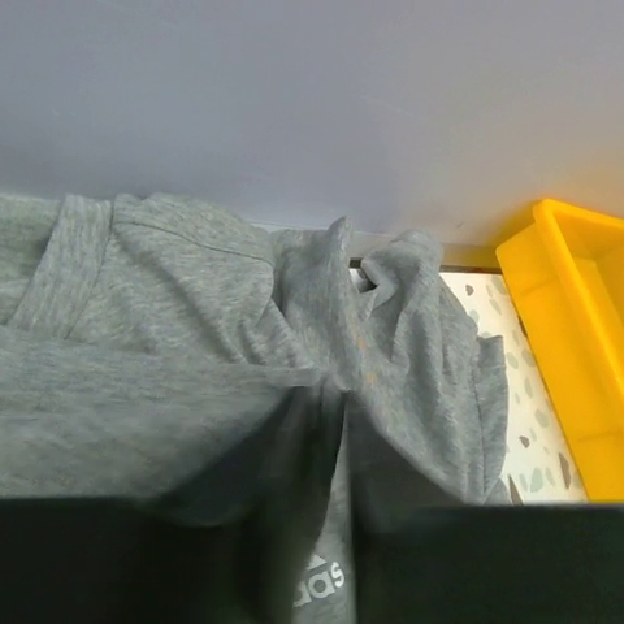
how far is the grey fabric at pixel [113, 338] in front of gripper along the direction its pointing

4.1 cm

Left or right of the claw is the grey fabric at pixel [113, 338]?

left

